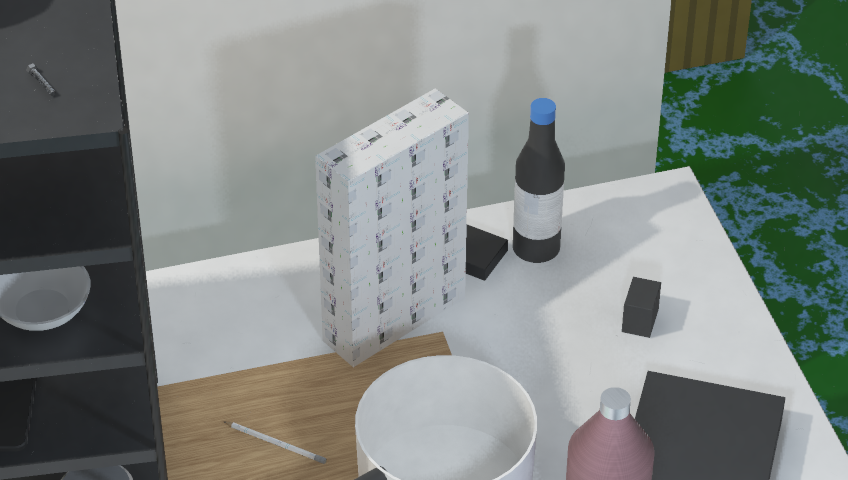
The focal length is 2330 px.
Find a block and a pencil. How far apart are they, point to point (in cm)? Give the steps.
Block: at (641, 307), depth ≈ 277.5 cm
Pencil: at (277, 442), depth ≈ 267.5 cm
Gap in the image plane ≈ 45.4 cm
Depth gap = 277.5 - 267.5 = 10.0 cm
Distance = √(gap in the image plane² + depth gap²) = √(45.4² + 10.0²) = 46.5 cm
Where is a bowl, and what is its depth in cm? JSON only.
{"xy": [43, 297], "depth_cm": 240.5}
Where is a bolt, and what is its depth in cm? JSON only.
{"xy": [38, 76], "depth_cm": 219.3}
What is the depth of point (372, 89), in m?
2.97
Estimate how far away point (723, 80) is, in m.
4.29
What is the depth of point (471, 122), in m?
3.06
